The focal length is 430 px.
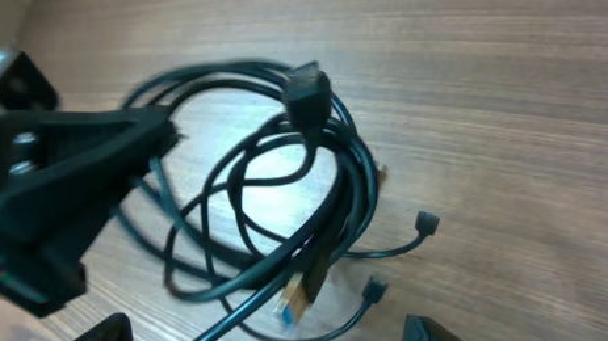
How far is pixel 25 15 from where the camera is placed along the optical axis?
2.526 ft

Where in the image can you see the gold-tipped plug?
(297, 293)

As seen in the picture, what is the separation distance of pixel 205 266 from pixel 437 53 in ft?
1.046

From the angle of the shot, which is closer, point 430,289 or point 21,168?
point 21,168

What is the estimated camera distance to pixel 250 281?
0.188 m

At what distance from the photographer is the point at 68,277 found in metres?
0.183

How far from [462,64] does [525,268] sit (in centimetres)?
18.5

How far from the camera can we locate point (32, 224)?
15.6cm

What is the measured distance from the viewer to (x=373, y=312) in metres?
0.372

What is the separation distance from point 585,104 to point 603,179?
6.2 centimetres

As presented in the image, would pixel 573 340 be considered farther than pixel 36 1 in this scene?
No

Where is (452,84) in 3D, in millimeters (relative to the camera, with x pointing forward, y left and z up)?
(401, -135, 78)

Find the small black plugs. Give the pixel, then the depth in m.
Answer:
(426, 222), 0.368 m

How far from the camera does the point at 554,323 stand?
32.0cm

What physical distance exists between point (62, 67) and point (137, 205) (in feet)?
1.051

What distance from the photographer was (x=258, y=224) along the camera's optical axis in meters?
0.442

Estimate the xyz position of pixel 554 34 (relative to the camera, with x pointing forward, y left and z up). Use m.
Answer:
(0.377, -0.212, 0.115)

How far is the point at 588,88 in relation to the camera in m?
0.355

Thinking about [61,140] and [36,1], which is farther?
[36,1]
